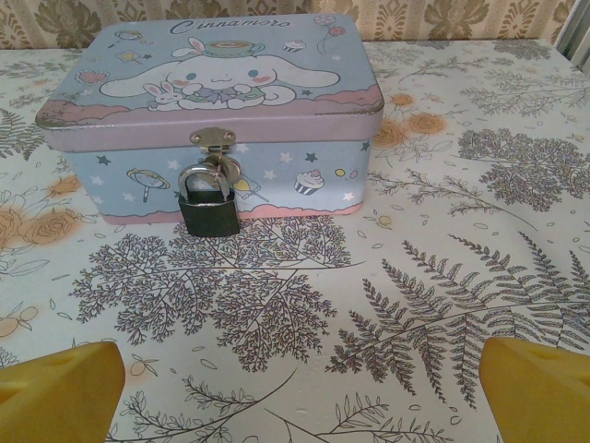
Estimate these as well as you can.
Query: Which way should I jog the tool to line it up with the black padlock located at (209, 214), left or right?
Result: left
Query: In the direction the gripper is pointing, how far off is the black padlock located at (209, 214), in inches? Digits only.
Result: 4.7
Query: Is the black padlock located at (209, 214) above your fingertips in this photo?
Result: yes
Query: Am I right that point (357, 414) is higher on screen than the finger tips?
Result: no
